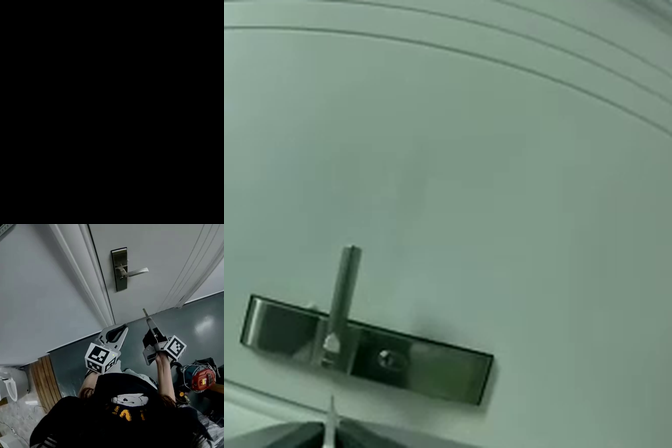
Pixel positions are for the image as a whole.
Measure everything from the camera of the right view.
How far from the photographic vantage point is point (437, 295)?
1.297 ft

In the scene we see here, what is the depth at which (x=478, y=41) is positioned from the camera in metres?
0.51

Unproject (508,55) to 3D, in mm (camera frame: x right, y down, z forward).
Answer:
(112, -275, 512)

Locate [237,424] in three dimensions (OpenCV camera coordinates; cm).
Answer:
(-26.0, 26.6, 28.0)

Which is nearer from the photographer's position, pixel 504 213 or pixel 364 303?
pixel 364 303

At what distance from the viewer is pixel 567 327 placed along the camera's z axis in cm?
43.4

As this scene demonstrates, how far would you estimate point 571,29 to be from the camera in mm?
568

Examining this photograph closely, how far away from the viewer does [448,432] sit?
14.26 inches

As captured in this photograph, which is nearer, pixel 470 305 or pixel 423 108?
pixel 470 305

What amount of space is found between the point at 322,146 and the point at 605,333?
19.26 inches

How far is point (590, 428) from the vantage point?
1.366 feet

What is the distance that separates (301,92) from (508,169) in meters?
0.32

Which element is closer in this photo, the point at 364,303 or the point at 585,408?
the point at 364,303

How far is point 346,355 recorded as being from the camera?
1.109 ft

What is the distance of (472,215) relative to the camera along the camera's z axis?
431 millimetres

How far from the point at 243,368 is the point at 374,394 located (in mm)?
183

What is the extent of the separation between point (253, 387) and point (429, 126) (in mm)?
441

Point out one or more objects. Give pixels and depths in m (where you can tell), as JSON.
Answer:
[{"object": "lock plate", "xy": [368, 349], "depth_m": 0.348}, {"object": "key", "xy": [328, 445]}]
